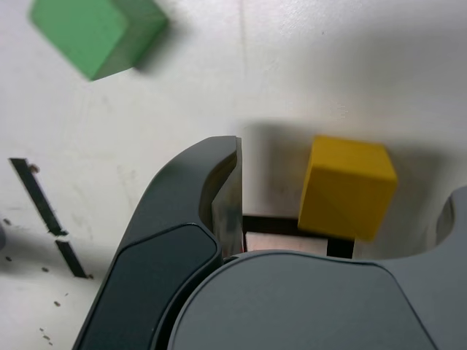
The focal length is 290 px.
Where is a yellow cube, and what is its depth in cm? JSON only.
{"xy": [351, 180], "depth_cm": 13.4}
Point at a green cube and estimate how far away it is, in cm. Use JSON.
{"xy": [104, 36], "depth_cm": 13.5}
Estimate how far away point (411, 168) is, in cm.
16.9
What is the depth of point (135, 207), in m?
0.24
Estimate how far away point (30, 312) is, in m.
0.40
